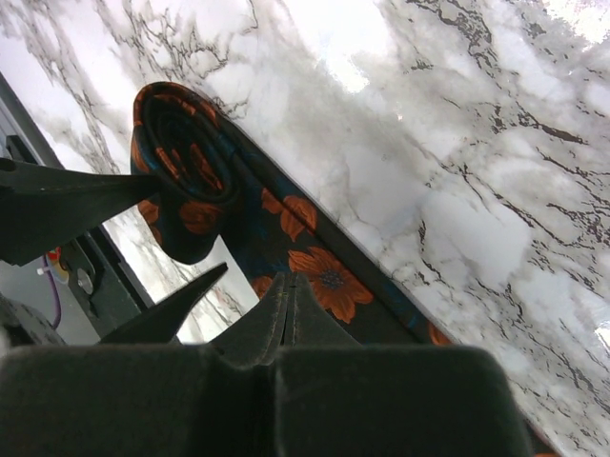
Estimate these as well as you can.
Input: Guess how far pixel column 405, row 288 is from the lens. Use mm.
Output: 168
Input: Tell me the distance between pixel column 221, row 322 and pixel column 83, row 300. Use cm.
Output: 25.8
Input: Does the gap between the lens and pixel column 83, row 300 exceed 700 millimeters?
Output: no
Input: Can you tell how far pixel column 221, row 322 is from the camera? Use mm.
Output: 272
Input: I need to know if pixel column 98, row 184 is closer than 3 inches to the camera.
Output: no
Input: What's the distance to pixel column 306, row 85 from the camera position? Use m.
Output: 0.168
